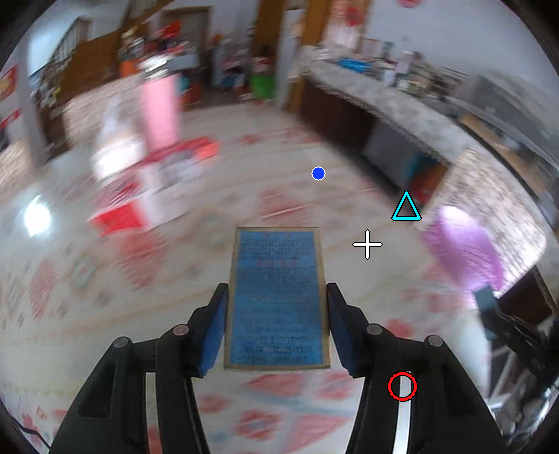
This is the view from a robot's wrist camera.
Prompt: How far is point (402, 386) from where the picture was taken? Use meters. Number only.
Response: 0.151

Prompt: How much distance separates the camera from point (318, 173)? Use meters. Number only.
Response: 0.357

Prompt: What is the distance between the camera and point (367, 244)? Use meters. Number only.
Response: 0.267

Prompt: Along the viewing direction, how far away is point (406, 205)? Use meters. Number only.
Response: 1.196

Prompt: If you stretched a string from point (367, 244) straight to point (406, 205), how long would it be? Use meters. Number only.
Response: 1.185

